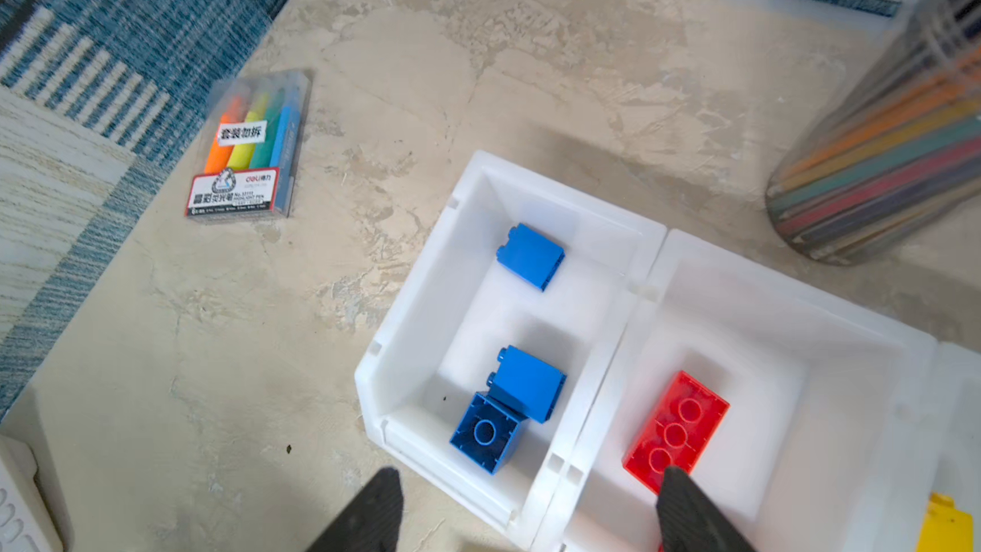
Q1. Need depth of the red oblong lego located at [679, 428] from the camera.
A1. 228 mm

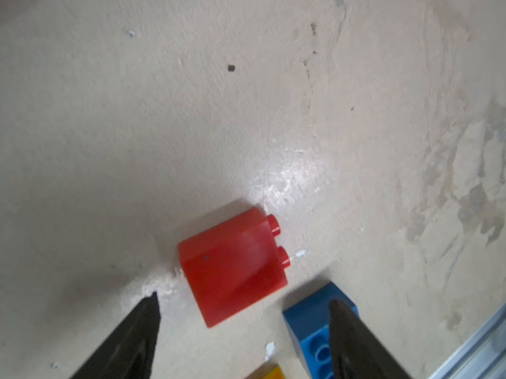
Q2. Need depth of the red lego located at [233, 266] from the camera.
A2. 105 mm

